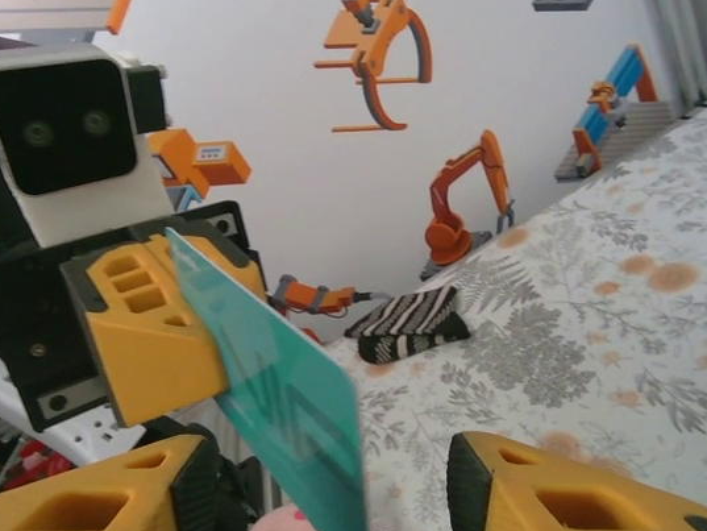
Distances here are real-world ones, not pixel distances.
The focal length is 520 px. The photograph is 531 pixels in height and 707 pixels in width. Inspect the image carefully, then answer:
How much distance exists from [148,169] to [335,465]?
5.48 inches

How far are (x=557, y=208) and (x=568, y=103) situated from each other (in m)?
0.171

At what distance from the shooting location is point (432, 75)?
2.268ft

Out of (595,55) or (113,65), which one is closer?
(113,65)

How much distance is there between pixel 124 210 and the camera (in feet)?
0.618

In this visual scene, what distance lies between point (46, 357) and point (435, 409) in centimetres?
39.5

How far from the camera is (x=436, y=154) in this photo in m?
0.732

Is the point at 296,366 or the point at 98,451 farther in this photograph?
the point at 98,451

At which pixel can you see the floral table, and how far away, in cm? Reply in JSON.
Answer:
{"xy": [616, 311], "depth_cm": 48.8}

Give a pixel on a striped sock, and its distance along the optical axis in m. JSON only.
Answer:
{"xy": [414, 324], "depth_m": 0.620}

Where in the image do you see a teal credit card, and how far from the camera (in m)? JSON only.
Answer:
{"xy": [295, 423], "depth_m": 0.103}

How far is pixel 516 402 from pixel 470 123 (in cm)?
41.3

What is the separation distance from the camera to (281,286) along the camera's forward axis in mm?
753

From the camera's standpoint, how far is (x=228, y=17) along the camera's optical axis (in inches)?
24.31

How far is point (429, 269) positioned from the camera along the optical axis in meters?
0.792

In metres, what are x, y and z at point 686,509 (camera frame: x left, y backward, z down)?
(-0.042, -0.066, 0.030)

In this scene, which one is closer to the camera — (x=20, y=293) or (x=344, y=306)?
(x=20, y=293)

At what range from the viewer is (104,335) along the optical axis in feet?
0.439

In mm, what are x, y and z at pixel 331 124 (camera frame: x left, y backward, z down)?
(30, -687, -186)

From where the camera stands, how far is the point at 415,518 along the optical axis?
421 millimetres
